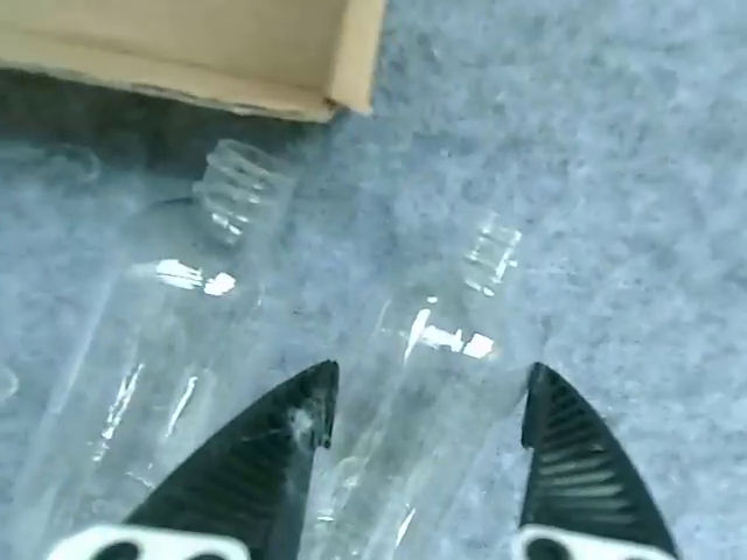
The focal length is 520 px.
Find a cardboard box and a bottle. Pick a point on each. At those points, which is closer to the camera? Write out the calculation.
Cardboard box: pixel (286, 58), depth ≈ 11.7 cm
Bottle: pixel (161, 362), depth ≈ 14.6 cm
Comparison: 11.7 < 14.6
Answer: cardboard box
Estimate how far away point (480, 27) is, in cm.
11.5
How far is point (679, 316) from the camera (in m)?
0.138
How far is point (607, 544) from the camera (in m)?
0.075
